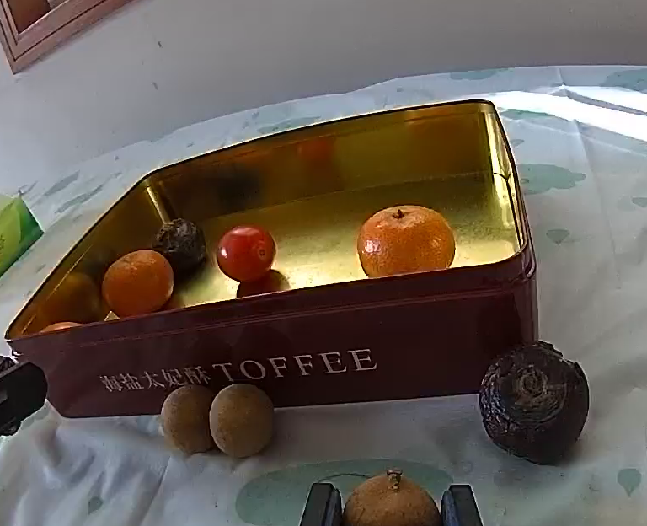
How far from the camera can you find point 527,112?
0.387 m

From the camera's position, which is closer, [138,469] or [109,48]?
[138,469]

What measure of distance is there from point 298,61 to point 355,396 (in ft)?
2.042

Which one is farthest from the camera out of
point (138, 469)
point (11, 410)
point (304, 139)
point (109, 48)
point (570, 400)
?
point (109, 48)

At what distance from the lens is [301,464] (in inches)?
6.51

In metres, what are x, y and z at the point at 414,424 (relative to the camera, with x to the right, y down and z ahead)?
(0.030, 0.054, 0.166)

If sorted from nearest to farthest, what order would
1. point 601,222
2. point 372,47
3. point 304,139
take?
point 601,222 → point 304,139 → point 372,47

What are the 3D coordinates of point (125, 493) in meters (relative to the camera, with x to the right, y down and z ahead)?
(-0.080, 0.085, 0.177)

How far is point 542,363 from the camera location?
142 millimetres

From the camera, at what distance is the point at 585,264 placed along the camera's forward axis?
0.209 meters

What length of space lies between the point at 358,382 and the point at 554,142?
245 mm

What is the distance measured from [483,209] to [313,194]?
0.116 meters

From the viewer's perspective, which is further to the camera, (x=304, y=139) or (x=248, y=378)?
(x=304, y=139)

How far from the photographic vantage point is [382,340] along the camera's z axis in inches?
6.45

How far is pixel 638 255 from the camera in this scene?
0.203 m

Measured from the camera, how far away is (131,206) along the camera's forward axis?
332 mm

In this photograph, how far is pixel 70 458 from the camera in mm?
205

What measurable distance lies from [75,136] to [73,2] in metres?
0.273

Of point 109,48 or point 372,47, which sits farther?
point 109,48

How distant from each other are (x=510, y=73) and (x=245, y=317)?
422mm

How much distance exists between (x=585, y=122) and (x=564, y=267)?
0.193 meters

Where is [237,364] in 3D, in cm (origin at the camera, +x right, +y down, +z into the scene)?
(-3.1, 3.6, 18.3)

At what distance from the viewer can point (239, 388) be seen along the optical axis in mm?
177
